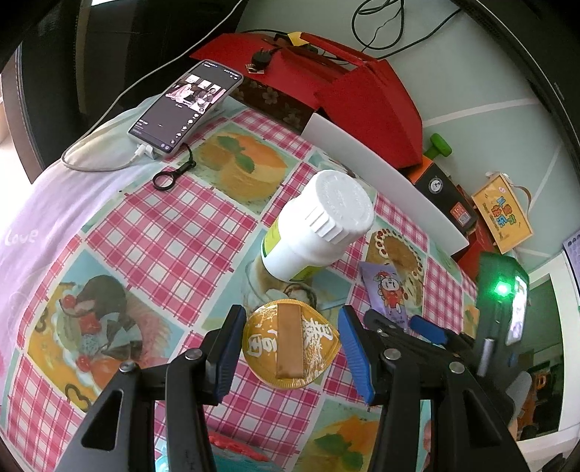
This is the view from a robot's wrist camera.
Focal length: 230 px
Question: What distance is the round golden snack pack at column 291, row 343 from the camera at?
a: 10.2 centimeters
b: 15.2 centimeters
Answer: a: 10.2 centimeters

Question: From this vantage point, how far off is the phone at column 186, row 108?
a: 23.0 centimeters
b: 41.4 centimeters
Answer: a: 23.0 centimeters

Question: Estimate how far from the lens the wipes pack at column 388, row 294 is.
a: 164.7 centimeters
b: 22.8 centimeters
c: 44.0 centimeters
d: 85.2 centimeters
Answer: b: 22.8 centimeters

Question: How far is the white bottle at column 317, row 227 from me, looking through this camera?
a: 19.9 centimeters
b: 28.5 centimeters
c: 9.7 centimeters
d: 13.9 centimeters
Answer: d: 13.9 centimeters

